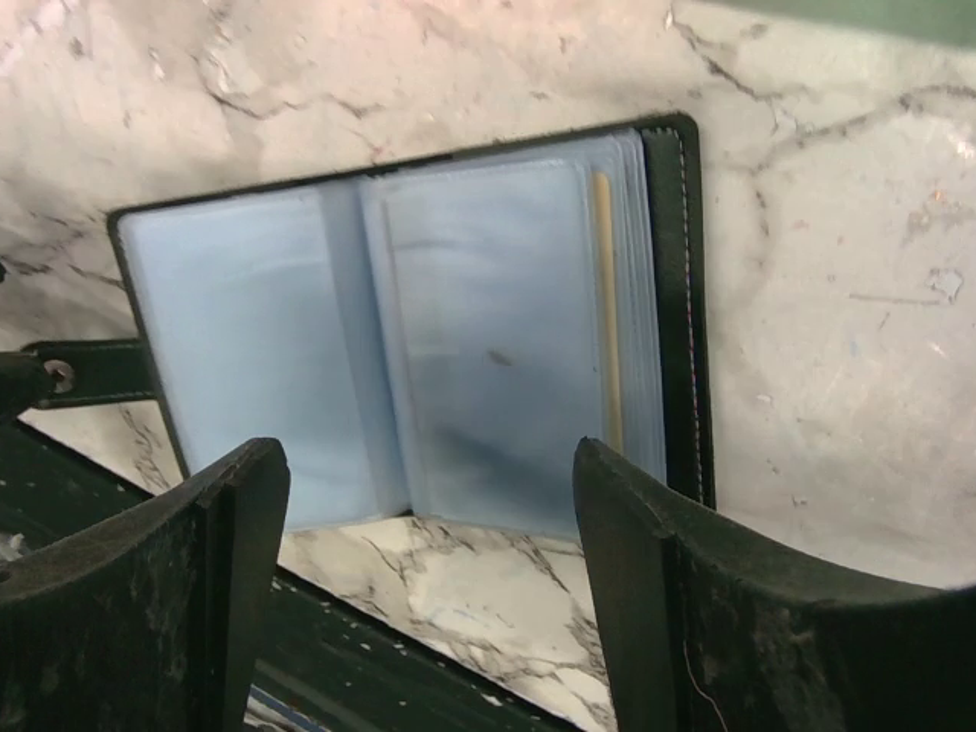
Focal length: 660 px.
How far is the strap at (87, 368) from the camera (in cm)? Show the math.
Physical size ≈ 2.1 cm
Endpoints: (85, 342), (91, 404)
Apparent size = √((91 − 85)² + (404 − 342)²) = 62 px
Distance = focal length × physical size ÷ apparent size = 660 × 2.1 ÷ 62 = 22.4 cm
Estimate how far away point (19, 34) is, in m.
0.20
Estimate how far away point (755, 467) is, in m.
0.17
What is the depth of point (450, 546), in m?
0.21
